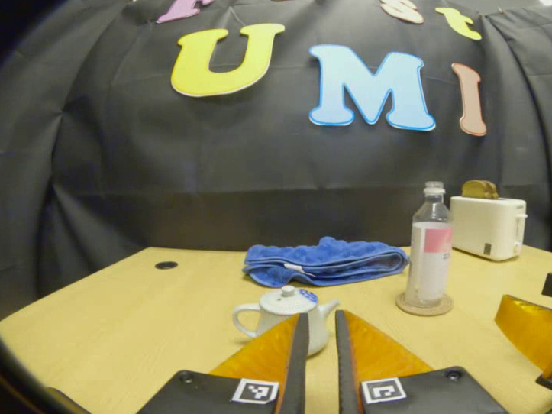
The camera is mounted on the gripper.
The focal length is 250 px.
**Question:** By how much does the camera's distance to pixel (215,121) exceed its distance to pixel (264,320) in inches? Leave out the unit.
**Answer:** 15.6

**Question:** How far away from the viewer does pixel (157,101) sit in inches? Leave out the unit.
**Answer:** 23.5

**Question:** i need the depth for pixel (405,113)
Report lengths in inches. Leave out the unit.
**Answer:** 22.5

